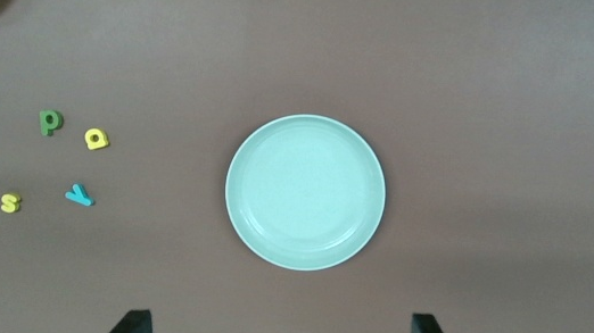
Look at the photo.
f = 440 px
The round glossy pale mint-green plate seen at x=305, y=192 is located 40.4cm from the end effector's fingertips.
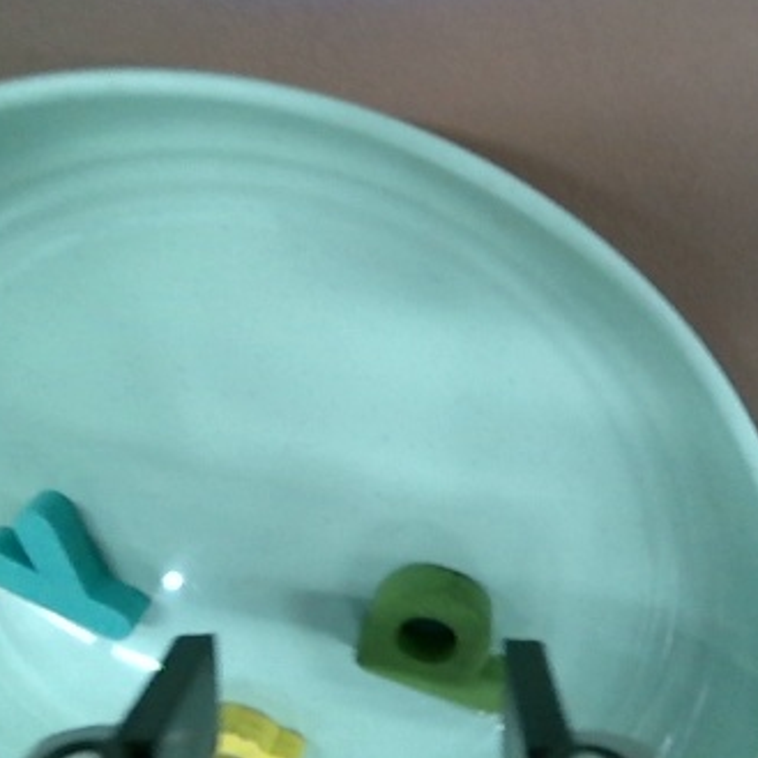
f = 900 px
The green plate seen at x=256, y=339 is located 6.7cm from the end effector's fingertips.
